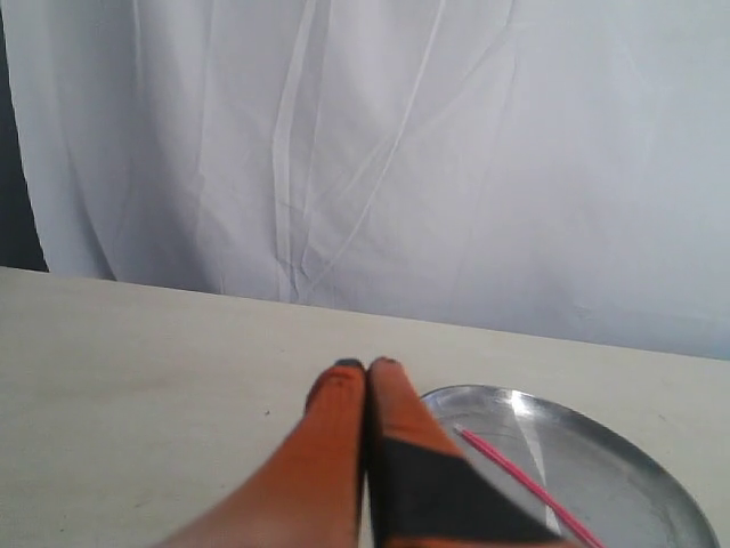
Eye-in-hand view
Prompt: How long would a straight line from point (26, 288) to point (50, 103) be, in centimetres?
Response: 25.6 cm

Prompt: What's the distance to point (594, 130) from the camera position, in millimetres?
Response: 723 mm

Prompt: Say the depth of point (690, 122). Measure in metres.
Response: 0.712 m

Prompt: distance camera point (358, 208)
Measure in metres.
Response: 0.773 m

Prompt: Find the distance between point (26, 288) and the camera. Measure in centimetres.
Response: 59.5 cm

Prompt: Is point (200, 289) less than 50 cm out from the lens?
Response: nope

